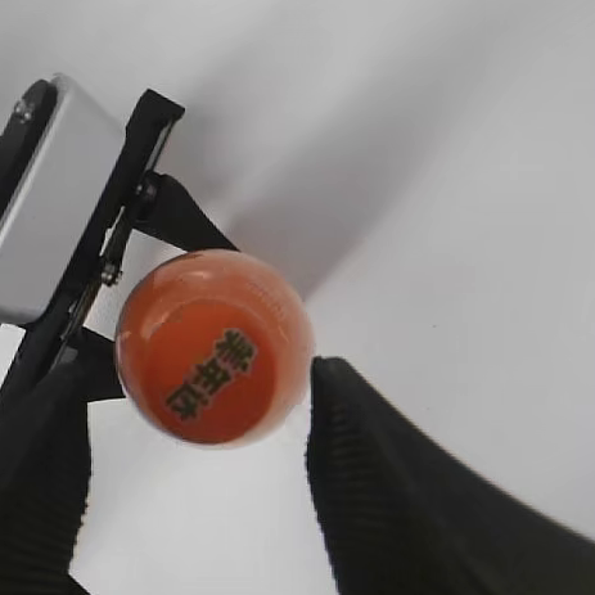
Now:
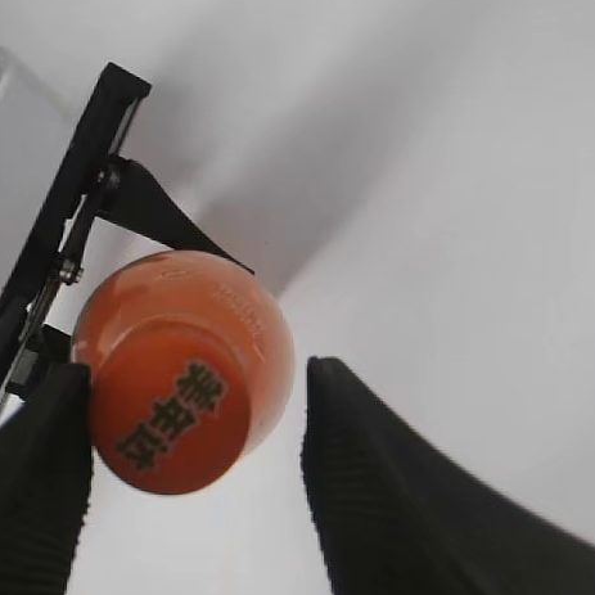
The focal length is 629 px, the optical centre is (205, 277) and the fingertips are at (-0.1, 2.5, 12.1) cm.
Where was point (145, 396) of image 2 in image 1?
[188, 359]
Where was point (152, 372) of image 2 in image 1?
[193, 340]
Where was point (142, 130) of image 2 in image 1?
[175, 150]
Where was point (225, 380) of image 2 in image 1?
[256, 345]
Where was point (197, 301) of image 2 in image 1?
[229, 286]
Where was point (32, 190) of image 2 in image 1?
[87, 195]
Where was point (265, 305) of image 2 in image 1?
[288, 297]
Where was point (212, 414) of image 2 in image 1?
[245, 373]
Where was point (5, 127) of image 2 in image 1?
[66, 140]
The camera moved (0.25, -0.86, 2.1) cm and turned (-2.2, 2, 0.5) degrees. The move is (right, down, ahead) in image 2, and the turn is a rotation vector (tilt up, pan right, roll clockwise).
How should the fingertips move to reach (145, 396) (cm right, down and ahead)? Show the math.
In image 1: (188, 359)
Lens distortion: small
Corrected for the turn = (188, 359) rotated by (2.2, -2, -0.5) degrees = (167, 335)
Parallax in y = 335 - 396 = -61 px
Pixels from centre = 335 - 277 = 58 px
Depth = (focal length × move down - pixels from centre × move ahead) / parallax = (629 × (-0.86) - 58 × 2.1) / (-61) = (-540.94 - 121.8) / (-61) = -662.74 / (-61) = 10.9 cm
Right of the camera = (x - centre x) × depth / focal length = (145 - 205) × 10.9 / 629 = -1.0 cm
Down from the camera = (y - centre y) × depth / focal length = (396 - 277) × 10.9 / 629 = 2.1 cm
From the fingertips = (right, down, depth) - fingertips = (-1.0, 2.1, 10.9) - (-0.1, 2.5, 12.1) = (-0.9, -0.4, -1.2) cm
Is that point where the fingertips would close? yes
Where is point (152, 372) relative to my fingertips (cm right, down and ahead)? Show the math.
In image 1: (193, 340)
Lens distortion: small
Corrected for the turn = (193, 340) rotated by (2.2, -2, -0.5) degrees = (172, 316)
Parallax in y = 316 - 372 = -56 px
Pixels from centre = 316 - 277 = 39 px
Depth = (focal length × move down - pixels from centre × move ahead) / parallax = (629 × (-0.86) - 39 × 2.1) / (-56) = (-540.94 - 81.9) / (-56) = -622.84 / (-56) = 11.1 cm
Right of the camera = (x - centre x) × depth / focal length = (152 - 205) × 11.1 / 629 = -0.9 cm
Down from the camera = (y - centre y) × depth / focal length = (372 - 277) × 11.1 / 629 = 1.7 cm
From the fingertips = (right, down, depth) - fingertips = (-0.9, 1.7, 11.1) - (-0.1, 2.5, 12.1) = (-0.8, -0.8, -1.0) cm
Is that point where the fingertips would close? maybe
